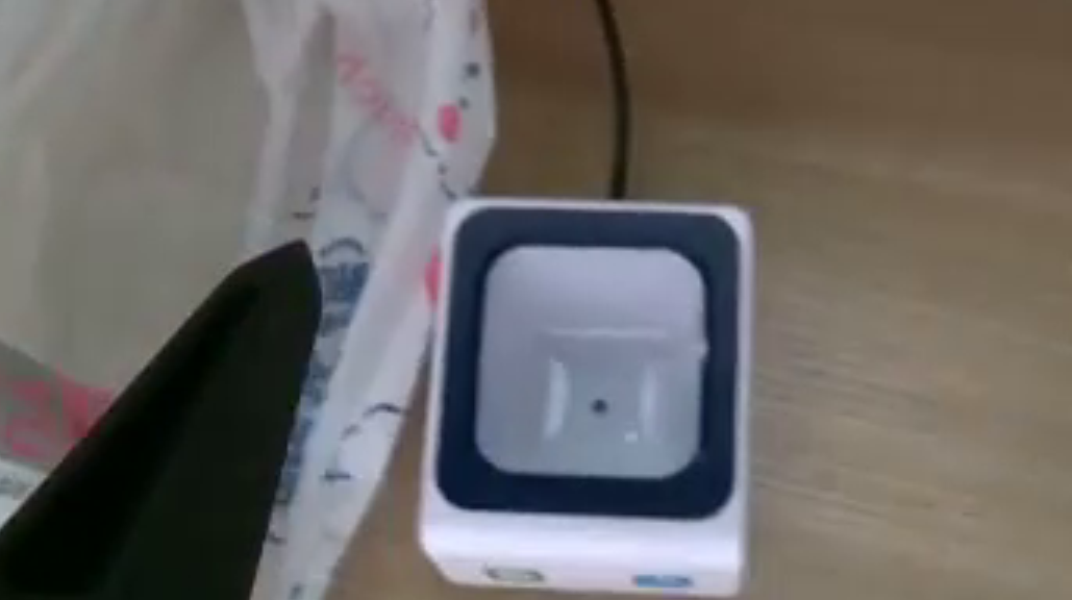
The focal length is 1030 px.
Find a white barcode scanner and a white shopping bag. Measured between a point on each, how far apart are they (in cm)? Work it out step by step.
White barcode scanner: at (586, 439), depth: about 30.9 cm
White shopping bag: at (120, 70), depth: about 38.5 cm
Gap in the image plane: about 22.1 cm
Depth gap = 38.5 - 30.9 = 7.6 cm
Straight-line distance = sqrt(gap in the image plane^2 + depth gap^2) = sqrt(22.1^2 + 7.6^2) = 23.4 cm
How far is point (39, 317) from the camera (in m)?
0.363
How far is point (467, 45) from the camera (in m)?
0.337
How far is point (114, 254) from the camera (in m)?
0.376
